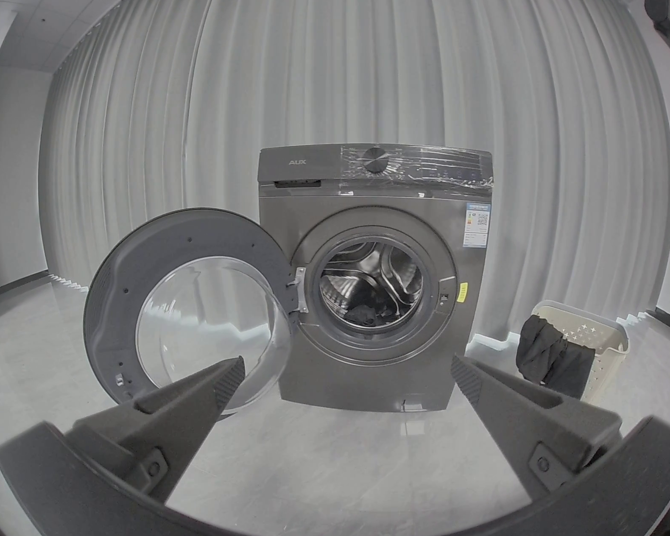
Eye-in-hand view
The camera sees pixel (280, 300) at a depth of 52 cm.
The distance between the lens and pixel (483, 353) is 95 cm.
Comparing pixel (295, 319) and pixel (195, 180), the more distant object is pixel (195, 180).
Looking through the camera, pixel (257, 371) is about 44 cm away.
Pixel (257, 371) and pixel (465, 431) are 70 cm apart.
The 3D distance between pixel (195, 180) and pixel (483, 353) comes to 171 cm.
